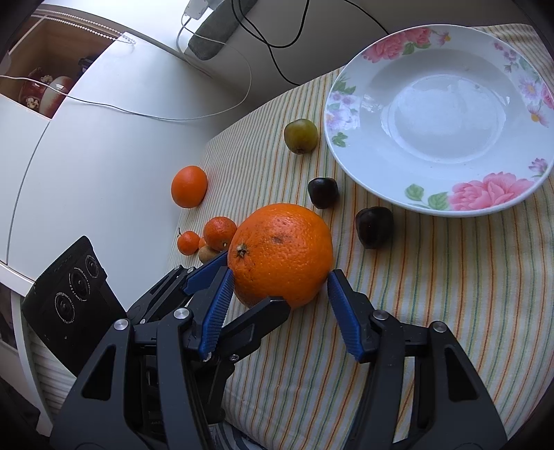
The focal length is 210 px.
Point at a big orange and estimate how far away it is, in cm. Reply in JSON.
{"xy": [281, 249], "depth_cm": 10.8}
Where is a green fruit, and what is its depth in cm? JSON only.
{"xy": [301, 133], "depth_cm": 18.0}
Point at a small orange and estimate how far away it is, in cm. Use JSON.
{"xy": [189, 185], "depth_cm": 33.0}
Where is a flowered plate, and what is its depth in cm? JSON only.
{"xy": [439, 117], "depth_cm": 10.4}
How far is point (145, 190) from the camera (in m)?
0.38
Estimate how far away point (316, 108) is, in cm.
21.1
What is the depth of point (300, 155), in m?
0.21
